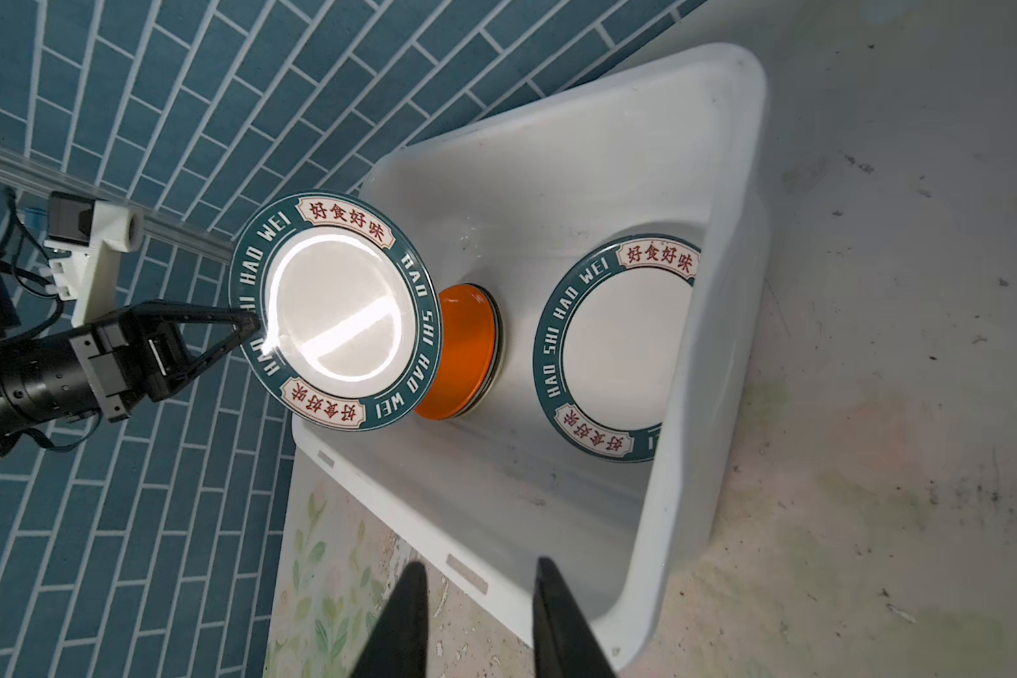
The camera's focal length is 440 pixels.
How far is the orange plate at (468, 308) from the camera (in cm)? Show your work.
True size ≈ 13.9 cm
Edge pixels: (449, 417), (477, 286)
Size in pixels = √((477 − 449)² + (417 − 286)²) = 134 px
Depth = focal length × true size ÷ size in pixels = 440 × 13.9 ÷ 134 = 45.6 cm
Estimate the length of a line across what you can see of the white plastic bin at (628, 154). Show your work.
True size ≈ 31.7 cm
Edge pixels: (469, 594), (611, 76)
Size in pixels = √((611 − 469)² + (594 − 76)²) = 537 px
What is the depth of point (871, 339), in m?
0.276
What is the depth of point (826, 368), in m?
0.288
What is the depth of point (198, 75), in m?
0.521
